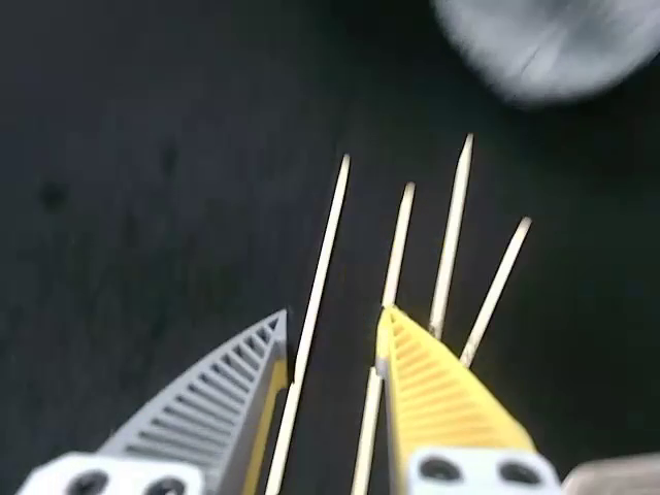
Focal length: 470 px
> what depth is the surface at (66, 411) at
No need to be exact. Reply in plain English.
The distance between the lens and the surface at (66, 411) is 24 cm.
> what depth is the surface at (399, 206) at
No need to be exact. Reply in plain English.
The distance between the lens and the surface at (399, 206) is 26 cm.
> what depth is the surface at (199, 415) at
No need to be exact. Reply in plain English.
The distance between the lens and the surface at (199, 415) is 9 cm.
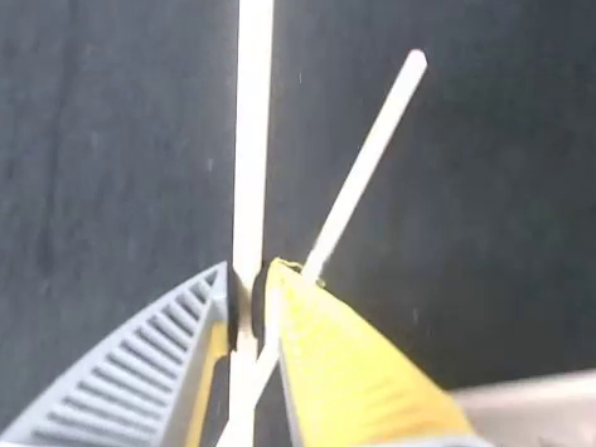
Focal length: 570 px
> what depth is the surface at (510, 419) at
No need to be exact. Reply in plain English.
The distance between the lens and the surface at (510, 419) is 22 cm.
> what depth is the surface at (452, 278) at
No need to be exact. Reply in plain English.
The distance between the lens and the surface at (452, 278) is 21 cm.
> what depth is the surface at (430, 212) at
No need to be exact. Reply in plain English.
The distance between the lens and the surface at (430, 212) is 20 cm.
